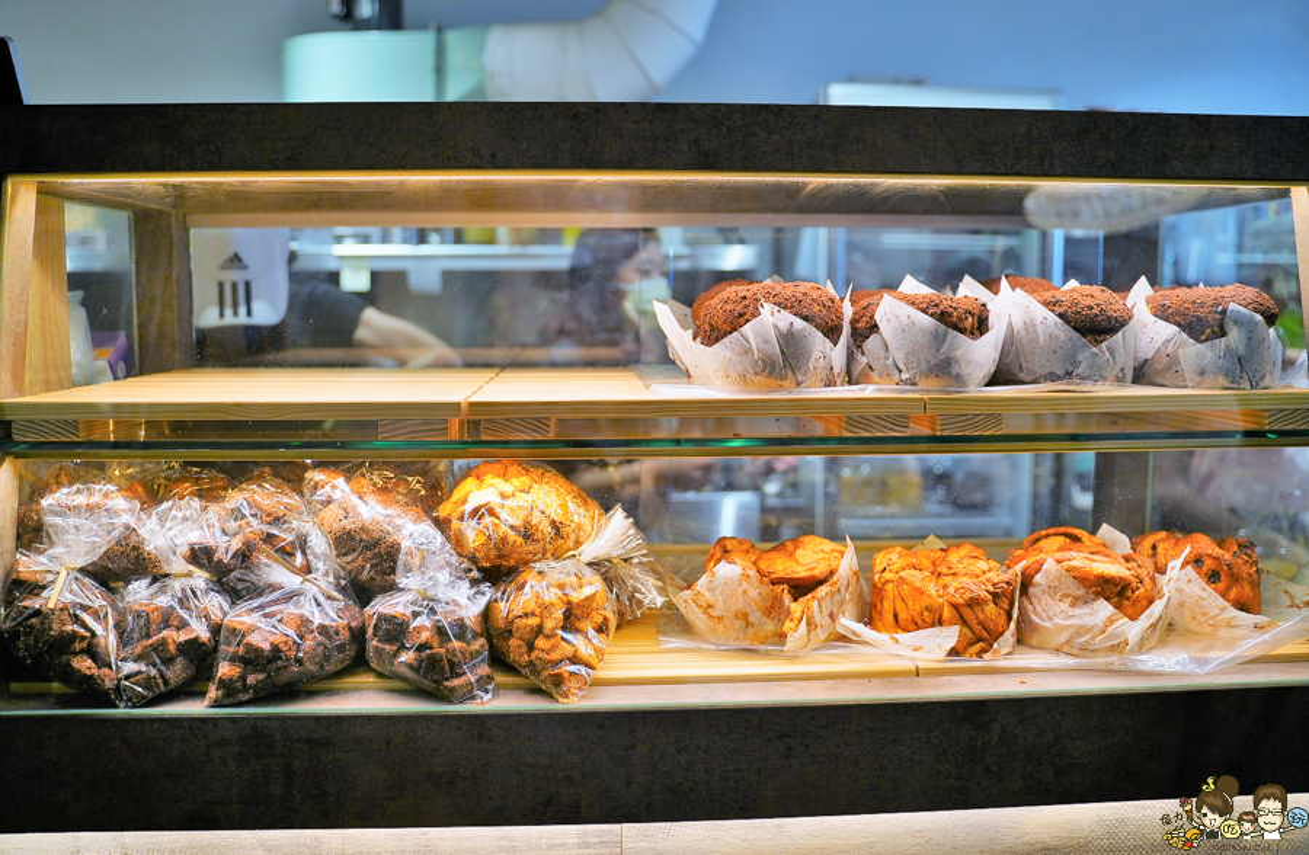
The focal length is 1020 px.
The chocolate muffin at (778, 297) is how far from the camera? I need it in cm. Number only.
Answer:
73.1
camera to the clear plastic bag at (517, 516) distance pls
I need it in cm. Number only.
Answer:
73.8
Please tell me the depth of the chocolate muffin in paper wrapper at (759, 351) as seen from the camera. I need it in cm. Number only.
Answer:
72.8
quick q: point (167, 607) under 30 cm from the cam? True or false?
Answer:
false
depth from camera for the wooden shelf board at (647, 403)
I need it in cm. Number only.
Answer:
69.2
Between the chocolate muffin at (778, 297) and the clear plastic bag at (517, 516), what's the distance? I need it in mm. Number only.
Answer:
245
